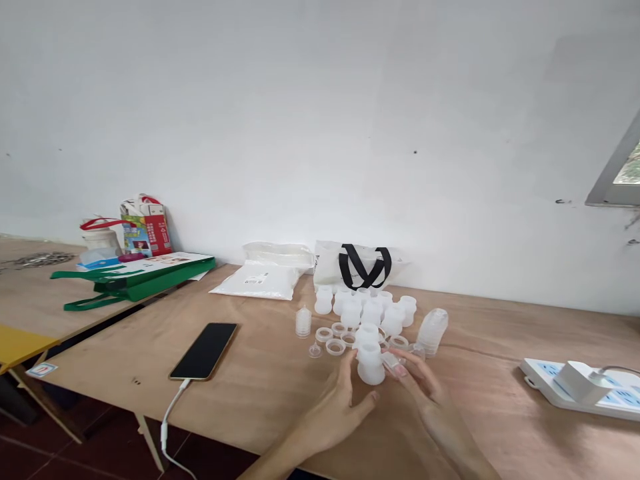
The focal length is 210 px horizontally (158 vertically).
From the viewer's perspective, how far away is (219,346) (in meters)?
0.460

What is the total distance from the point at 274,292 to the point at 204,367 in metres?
0.284

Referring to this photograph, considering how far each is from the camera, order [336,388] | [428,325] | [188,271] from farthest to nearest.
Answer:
[188,271] > [428,325] > [336,388]

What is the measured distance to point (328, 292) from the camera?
1.991 feet

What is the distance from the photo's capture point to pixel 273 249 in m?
0.850

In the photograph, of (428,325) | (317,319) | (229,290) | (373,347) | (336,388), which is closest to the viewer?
(336,388)

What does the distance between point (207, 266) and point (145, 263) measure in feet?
0.688

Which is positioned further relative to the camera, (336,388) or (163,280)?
(163,280)

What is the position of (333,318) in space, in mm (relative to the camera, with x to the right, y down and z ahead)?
(38, 292, 592)

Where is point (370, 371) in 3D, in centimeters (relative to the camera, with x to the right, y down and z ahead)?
(9.0, 31.4, 38.0)

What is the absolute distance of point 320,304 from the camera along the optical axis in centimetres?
61.0

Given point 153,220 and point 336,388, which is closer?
point 336,388

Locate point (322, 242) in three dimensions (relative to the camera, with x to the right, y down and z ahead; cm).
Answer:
(0.8, 1.2, 61.5)

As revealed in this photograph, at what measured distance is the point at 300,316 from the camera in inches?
19.96

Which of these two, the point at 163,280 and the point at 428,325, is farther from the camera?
the point at 163,280

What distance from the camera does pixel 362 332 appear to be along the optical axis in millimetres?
433

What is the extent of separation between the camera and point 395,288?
79.6 cm

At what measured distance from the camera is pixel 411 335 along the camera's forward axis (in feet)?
1.754

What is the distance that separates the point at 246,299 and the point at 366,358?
0.428 meters

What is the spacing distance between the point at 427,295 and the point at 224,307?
0.675 metres

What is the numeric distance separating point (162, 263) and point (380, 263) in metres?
0.754

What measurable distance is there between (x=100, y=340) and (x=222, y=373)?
13.98 inches

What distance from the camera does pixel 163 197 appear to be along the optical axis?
3.027 ft
